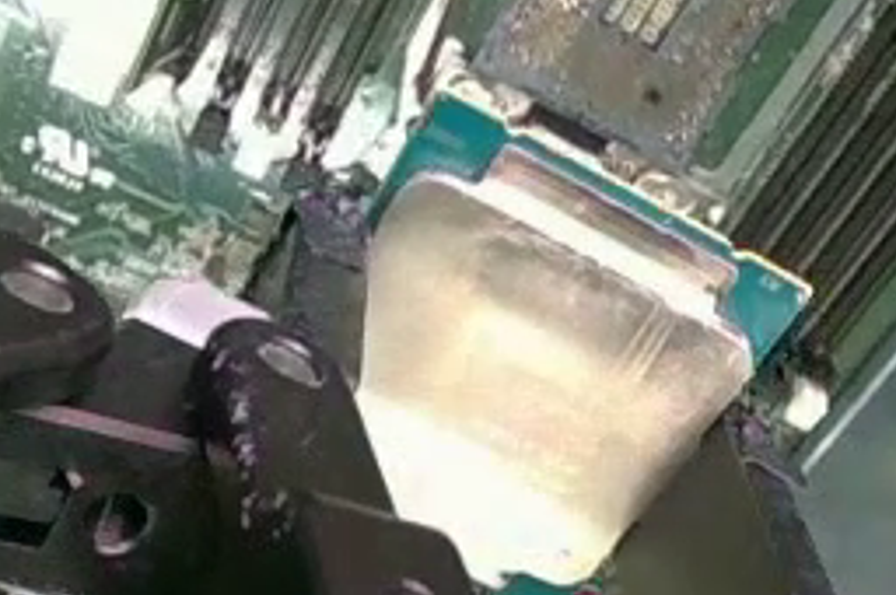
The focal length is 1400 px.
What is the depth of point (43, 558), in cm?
10.3
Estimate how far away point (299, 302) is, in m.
0.129
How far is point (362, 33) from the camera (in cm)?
28.0
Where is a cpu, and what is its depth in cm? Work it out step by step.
Position in the image: (544, 362)
Edge pixels: (365, 276), (687, 454)
Apparent size = sqrt((687 - 365)^2 + (454 - 276)^2) = 368 px
True size: about 4.0 cm
Distance = focal length * true size / apparent size = 1400 * 4.0 / 368 = 15.2 cm
